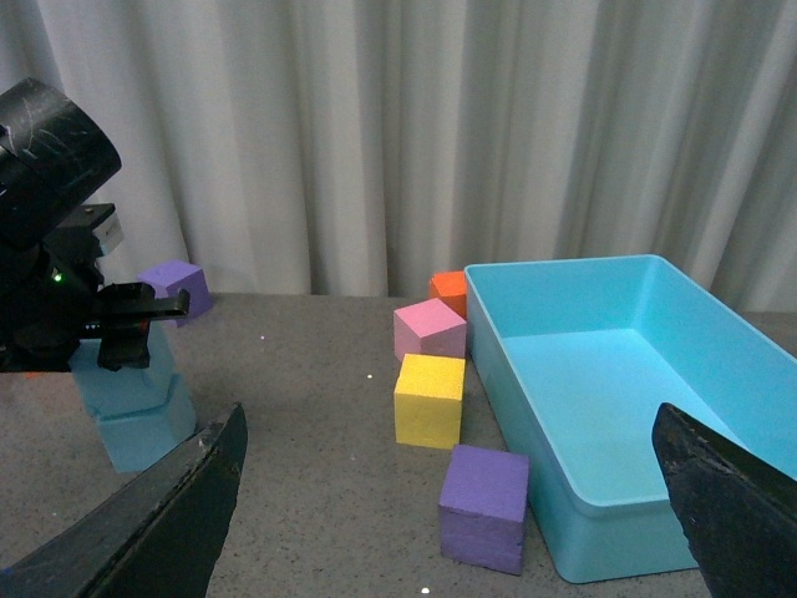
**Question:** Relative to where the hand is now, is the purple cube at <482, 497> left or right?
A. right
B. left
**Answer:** A.

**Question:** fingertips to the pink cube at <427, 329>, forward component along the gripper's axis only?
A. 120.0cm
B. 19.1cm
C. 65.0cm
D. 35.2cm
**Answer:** D.

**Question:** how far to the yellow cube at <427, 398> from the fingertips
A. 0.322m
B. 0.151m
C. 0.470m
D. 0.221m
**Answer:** A.

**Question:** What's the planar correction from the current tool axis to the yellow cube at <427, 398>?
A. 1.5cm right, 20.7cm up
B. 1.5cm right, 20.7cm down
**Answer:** B.

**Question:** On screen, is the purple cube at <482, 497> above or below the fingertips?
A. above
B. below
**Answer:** B.

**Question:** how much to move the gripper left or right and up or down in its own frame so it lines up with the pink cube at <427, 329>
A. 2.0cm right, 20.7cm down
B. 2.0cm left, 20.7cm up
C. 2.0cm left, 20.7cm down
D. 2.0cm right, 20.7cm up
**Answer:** A.

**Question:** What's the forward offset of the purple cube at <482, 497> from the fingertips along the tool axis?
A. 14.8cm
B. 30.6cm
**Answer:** A.

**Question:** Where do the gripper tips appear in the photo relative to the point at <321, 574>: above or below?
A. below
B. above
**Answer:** B.

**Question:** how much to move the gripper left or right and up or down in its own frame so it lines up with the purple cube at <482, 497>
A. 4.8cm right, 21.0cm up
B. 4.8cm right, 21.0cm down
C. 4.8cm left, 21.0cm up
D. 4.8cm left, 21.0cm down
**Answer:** B.

